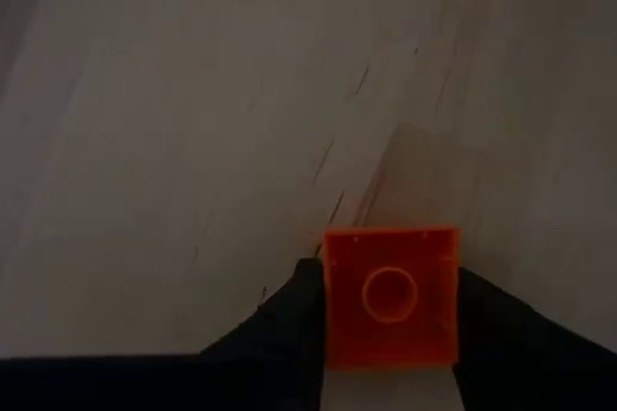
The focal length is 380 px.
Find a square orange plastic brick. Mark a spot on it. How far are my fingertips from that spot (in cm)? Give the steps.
Where the fingertips would meet: at (389, 283), depth ≈ 11.0 cm
Square orange plastic brick: at (390, 267), depth ≈ 9.0 cm
Forward = object depth - fingertip depth = 9.0 - 11.0 = -2.0 cm
Right of the fingertips ≈ -0.2 cm
Down from the fingertips ≈ -0.7 cm
Total distance = √(forward² + right² + down²) = √((-2.0)² + (-0.2)² + (-0.7)²) = 2.1 cm
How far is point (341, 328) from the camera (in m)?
0.089
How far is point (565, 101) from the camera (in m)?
0.114
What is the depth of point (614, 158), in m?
0.114
